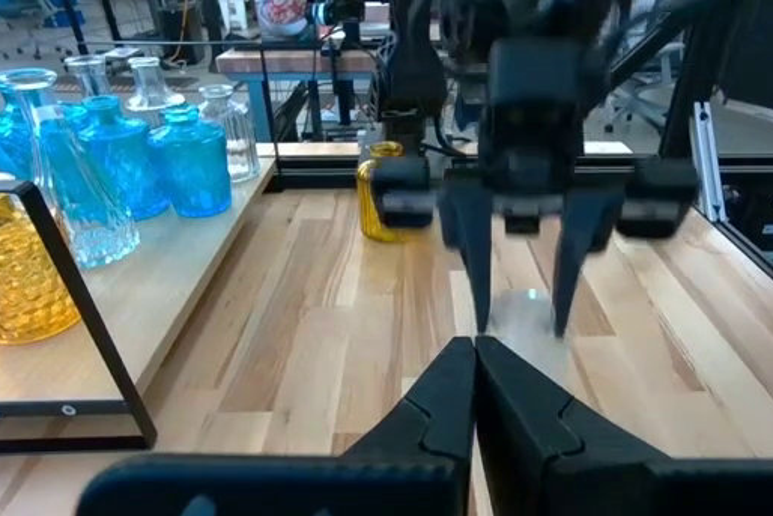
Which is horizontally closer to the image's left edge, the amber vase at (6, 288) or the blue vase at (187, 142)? The amber vase.
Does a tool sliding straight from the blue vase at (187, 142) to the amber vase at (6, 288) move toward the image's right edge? No.
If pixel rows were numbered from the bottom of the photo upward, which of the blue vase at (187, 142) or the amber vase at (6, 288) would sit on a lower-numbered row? The amber vase.
